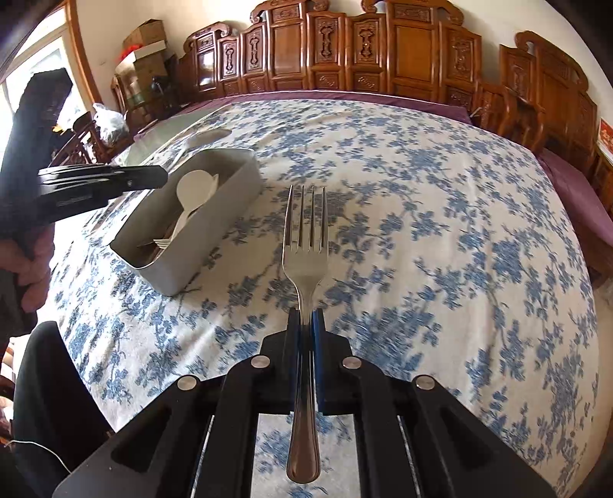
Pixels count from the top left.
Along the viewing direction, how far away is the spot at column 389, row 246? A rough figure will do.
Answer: It's roughly 0.23 meters from the lens.
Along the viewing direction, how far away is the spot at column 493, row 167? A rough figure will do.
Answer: It's roughly 0.31 meters from the lens.
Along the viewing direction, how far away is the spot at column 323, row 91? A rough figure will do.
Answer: It's roughly 1.01 meters from the lens.
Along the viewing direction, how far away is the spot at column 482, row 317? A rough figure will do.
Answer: It's roughly 0.17 meters from the lens.
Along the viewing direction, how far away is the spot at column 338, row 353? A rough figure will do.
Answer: It's roughly 0.09 meters from the lens.
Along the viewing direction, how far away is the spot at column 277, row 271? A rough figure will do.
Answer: It's roughly 0.23 meters from the lens.
